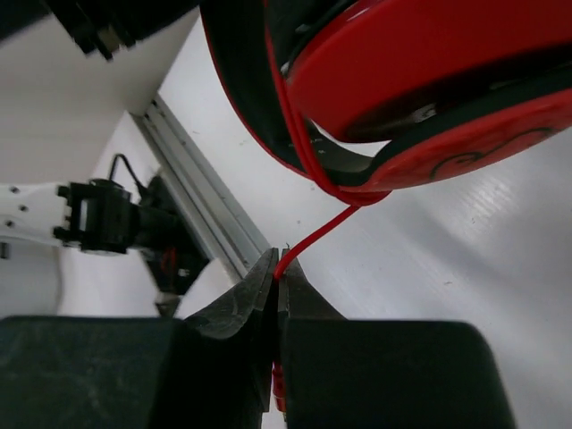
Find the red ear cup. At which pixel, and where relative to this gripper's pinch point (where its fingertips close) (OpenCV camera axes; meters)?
(420, 54), offset (0.034, -0.055, -0.071)

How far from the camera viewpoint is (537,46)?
0.072m

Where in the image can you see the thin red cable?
[315,238]

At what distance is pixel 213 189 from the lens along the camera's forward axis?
0.486 m

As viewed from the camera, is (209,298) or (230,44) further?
(209,298)

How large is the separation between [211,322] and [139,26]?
0.145 metres

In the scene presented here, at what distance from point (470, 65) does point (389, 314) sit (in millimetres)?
259

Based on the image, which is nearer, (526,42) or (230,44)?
(526,42)

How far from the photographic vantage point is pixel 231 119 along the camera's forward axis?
47.7cm

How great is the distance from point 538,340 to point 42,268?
85.3cm

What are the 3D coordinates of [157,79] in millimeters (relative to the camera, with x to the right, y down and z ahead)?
(-254, -246, 650)

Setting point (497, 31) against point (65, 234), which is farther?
point (65, 234)

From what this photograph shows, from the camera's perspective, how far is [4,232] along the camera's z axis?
0.360 meters

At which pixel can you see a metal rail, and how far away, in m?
[210,206], 0.486 m

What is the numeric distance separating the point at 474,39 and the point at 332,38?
0.098 ft

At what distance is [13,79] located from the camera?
21.22 inches

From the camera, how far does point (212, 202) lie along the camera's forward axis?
48.4 centimetres

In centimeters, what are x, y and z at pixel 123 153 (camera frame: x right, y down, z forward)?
(-31.2, -10.8, 63.9)

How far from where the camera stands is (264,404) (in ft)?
0.253

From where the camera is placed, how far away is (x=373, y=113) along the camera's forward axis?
9.9 centimetres
